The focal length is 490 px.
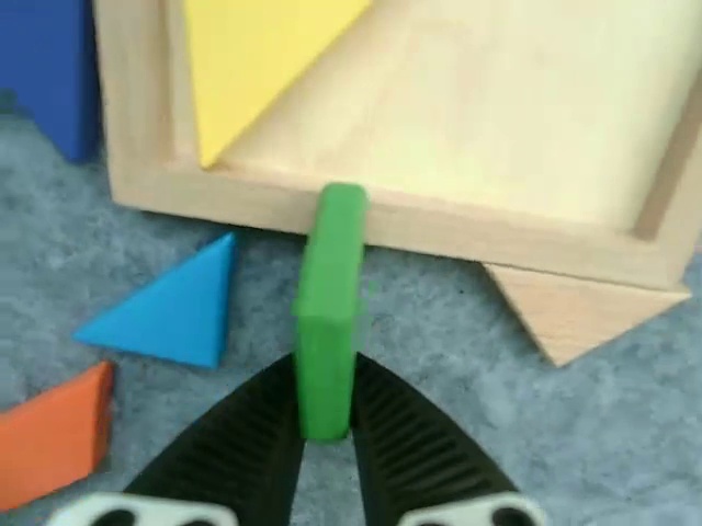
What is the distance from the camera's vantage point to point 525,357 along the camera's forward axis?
12.5cm

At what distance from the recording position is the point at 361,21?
0.296 feet

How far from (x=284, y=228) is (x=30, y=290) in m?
0.068

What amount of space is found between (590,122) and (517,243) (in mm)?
27

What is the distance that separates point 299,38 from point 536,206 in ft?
0.190

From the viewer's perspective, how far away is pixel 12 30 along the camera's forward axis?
8.7 cm

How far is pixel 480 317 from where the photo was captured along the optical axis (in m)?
0.120

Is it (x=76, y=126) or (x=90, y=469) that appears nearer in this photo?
(x=76, y=126)

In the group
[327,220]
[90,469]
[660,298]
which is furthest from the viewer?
[90,469]

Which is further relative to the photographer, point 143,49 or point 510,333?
point 510,333

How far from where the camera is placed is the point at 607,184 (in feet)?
0.336

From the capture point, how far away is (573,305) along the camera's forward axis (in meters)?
0.109

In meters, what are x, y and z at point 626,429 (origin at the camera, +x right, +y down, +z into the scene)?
(0.070, 0.044, 0.133)

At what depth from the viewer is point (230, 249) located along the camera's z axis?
0.106 metres

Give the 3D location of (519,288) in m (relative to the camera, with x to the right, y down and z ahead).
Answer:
(0.034, 0.006, 0.108)

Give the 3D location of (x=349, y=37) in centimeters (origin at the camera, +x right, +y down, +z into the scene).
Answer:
(-0.3, -4.2, 9.1)

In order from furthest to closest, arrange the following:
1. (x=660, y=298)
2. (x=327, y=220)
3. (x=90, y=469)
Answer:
(x=90, y=469) > (x=660, y=298) > (x=327, y=220)

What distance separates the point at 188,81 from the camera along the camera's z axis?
9.4 cm

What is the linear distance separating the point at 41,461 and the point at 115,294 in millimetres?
53

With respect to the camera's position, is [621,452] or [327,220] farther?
[621,452]

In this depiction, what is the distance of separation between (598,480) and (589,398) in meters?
0.030

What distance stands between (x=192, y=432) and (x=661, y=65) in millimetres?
110

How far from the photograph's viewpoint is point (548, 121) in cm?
9.7
